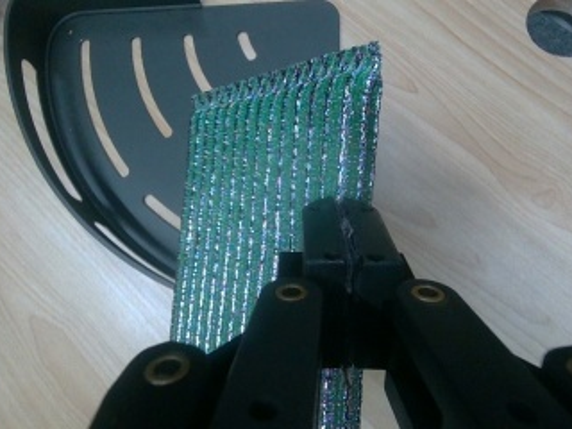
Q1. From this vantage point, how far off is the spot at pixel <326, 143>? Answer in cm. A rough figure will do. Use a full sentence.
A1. The distance from the camera to the spot at pixel <326, 143> is 12 cm.

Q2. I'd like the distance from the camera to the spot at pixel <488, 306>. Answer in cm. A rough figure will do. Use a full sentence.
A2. The spot at pixel <488, 306> has a depth from the camera of 23 cm.

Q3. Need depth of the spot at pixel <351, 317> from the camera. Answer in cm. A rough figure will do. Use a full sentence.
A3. From the viewpoint of this photo, the spot at pixel <351, 317> is 8 cm away.

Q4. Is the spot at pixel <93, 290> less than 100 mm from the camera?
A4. No.

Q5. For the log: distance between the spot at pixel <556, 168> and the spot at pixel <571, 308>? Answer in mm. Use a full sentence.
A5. The estimated distance from the spot at pixel <571, 308> to the spot at pixel <556, 168> is 85 mm.

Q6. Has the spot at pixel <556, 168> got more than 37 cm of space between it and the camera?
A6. No.

